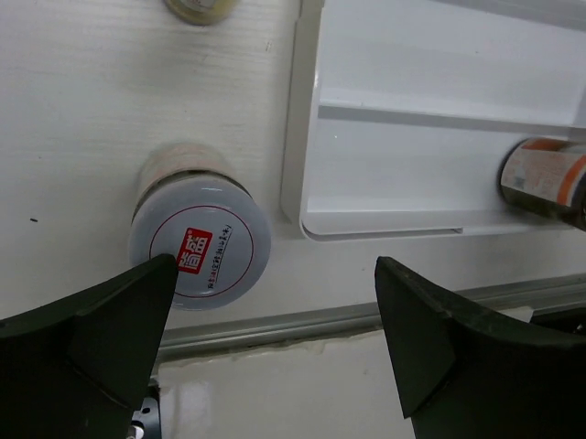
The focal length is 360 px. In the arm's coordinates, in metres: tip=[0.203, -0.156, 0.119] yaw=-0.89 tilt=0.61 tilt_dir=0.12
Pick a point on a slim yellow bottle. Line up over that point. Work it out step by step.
Slim yellow bottle: pixel (196, 16)
Going straight down, the gripper lands at: (260, 245)
Gap right in the picture ≈ -0.012 m
Gap up in the picture ≈ 0.103 m
Picture right, in the arm's axes = (cos(yaw), sin(yaw)) = (cos(-0.89), sin(-0.89)) = (0.629, -0.777)
Picture up, in the arm's axes = (-sin(yaw), cos(yaw)) = (0.777, 0.629)
Move = gap right × picture right + gap up × picture up = -0.012 × (0.629, -0.777) + 0.103 × (0.777, 0.629) = (0.072, 0.074) m
Goal = tip + move = (0.203, -0.156) + (0.072, 0.074) = (0.275, -0.082) m
Length of the move = √(0.072² + 0.074²) = 0.103 m
Already lined up (within 0.02 m)? 0.103 ≥ 0.02, so no
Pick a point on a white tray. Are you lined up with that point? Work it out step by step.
White tray: pixel (416, 93)
Going straight down, the gripper lands at: (260, 245)
Gap right in the picture ≈ 0.141 m
Gap up in the picture ≈ 0.062 m
Picture right, in the arm's axes = (cos(yaw), sin(yaw)) = (cos(-0.89), sin(-0.89)) = (0.629, -0.777)
Picture up, in the arm's axes = (-sin(yaw), cos(yaw)) = (0.777, 0.629)
Move = gap right × picture right + gap up × picture up = 0.141 × (0.629, -0.777) + 0.062 × (0.777, 0.629) = (0.137, -0.071) m
Goal = tip + move = (0.203, -0.156) + (0.137, -0.071) = (0.340, -0.227) m
Length of the move = √(0.137² + (-0.071)²) = 0.154 m
Lined up (within 0.02 m)? 0.154 ≥ 0.02, so no
